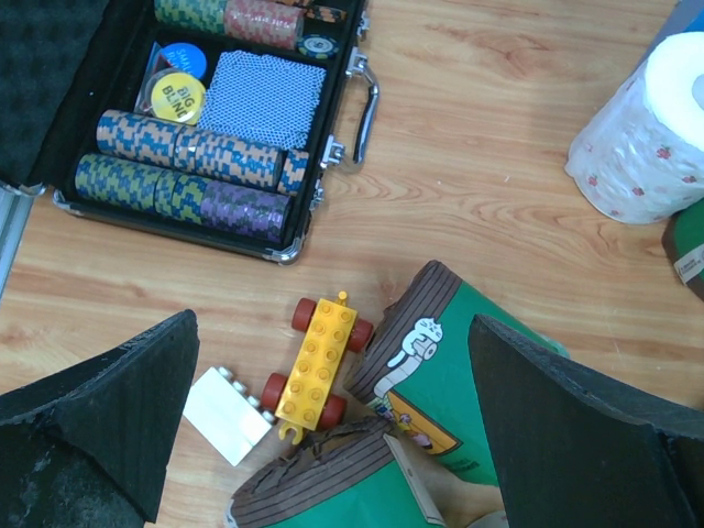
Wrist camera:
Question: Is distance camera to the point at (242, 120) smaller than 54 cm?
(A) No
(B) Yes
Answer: (B) Yes

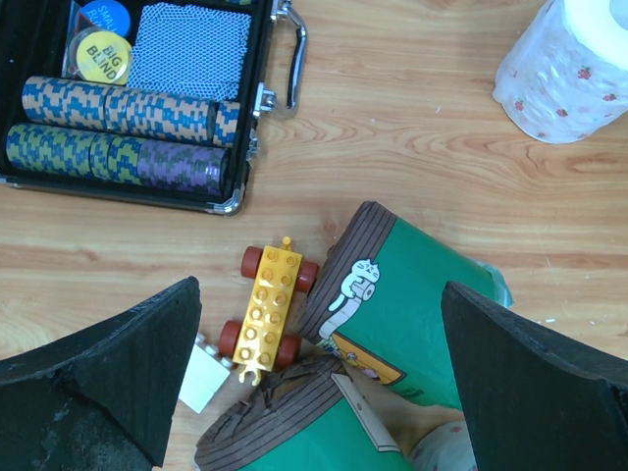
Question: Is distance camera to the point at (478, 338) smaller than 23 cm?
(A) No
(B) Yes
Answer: (B) Yes

